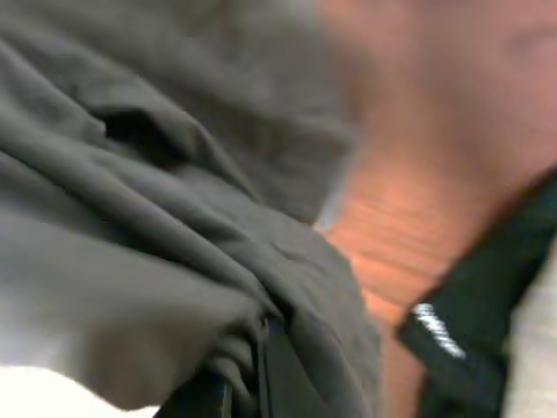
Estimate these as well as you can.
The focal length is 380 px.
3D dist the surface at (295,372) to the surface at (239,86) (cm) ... 27.6
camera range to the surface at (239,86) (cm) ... 30.8
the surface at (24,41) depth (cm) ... 27.1
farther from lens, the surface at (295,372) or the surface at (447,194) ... surface at (447,194)
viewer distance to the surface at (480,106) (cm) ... 33.1
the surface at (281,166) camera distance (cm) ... 31.2
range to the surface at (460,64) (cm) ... 32.7
